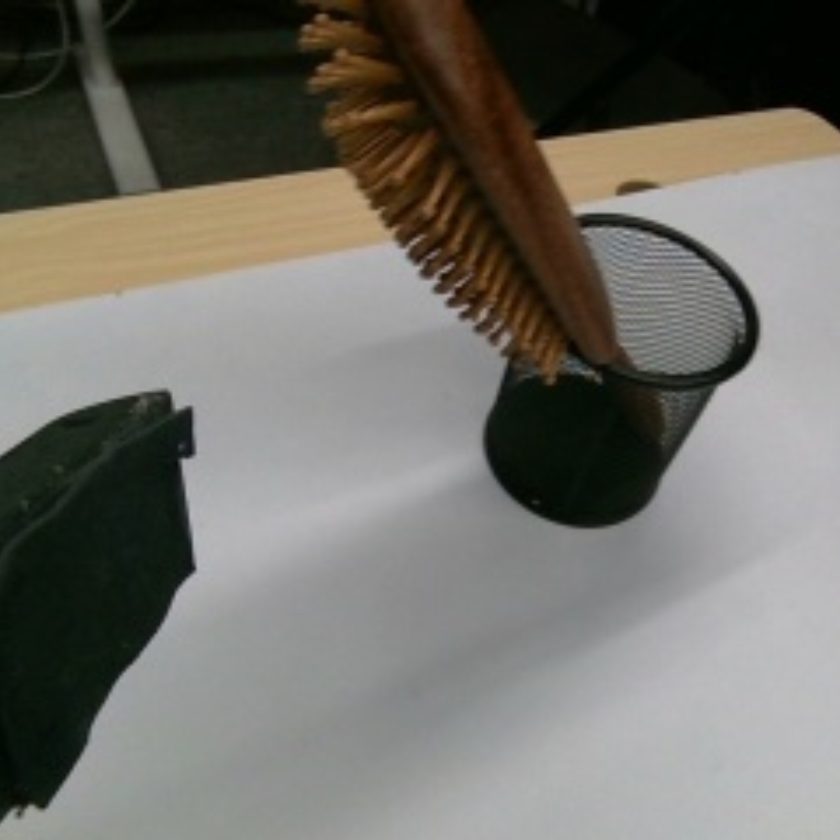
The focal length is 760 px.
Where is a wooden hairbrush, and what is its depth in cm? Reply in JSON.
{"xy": [428, 127], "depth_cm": 16.1}
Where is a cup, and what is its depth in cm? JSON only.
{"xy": [586, 432], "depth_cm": 28.0}
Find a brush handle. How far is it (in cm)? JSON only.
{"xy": [484, 103], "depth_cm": 15.0}
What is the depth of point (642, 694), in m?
0.284
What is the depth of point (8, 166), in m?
1.330
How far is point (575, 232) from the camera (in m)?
0.190
